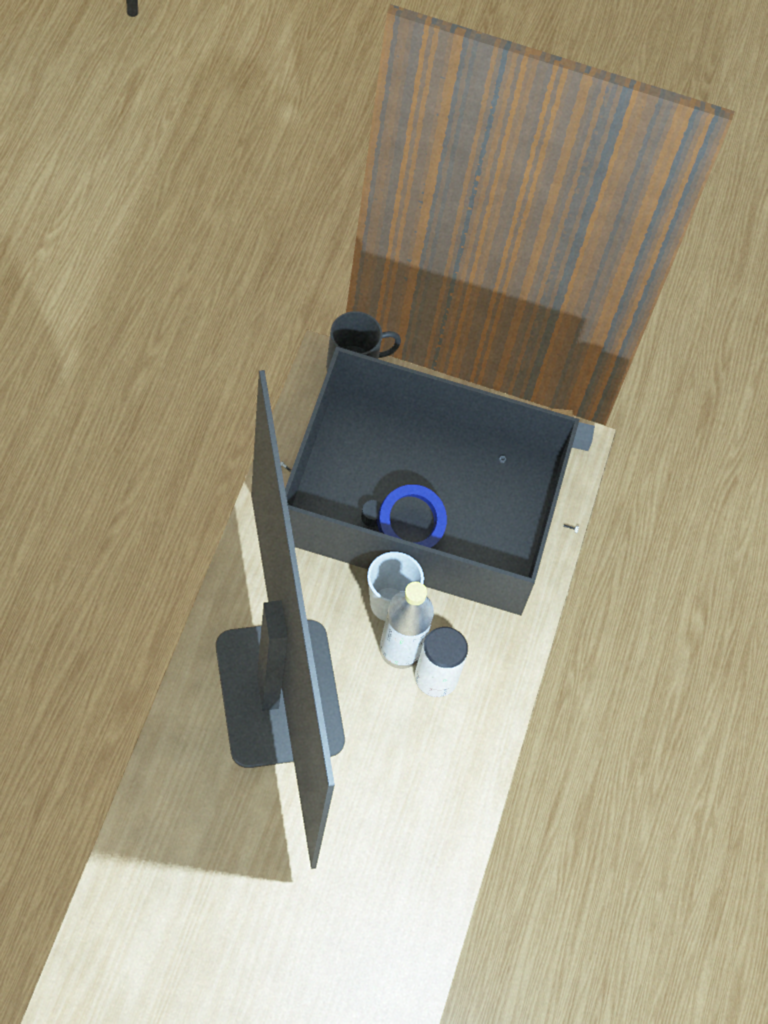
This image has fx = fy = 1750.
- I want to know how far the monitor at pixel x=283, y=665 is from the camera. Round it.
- The monitor at pixel x=283, y=665 sits 2.4 meters from the camera.
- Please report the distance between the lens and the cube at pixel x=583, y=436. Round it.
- In this image, the depth of the cube at pixel x=583, y=436 is roughly 2.8 meters.
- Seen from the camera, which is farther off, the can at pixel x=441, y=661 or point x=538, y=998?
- Of the can at pixel x=441, y=661 and point x=538, y=998, the more remote from the camera is point x=538, y=998.
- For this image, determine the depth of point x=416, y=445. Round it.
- The distance between the camera and point x=416, y=445 comes out to 2.8 meters.
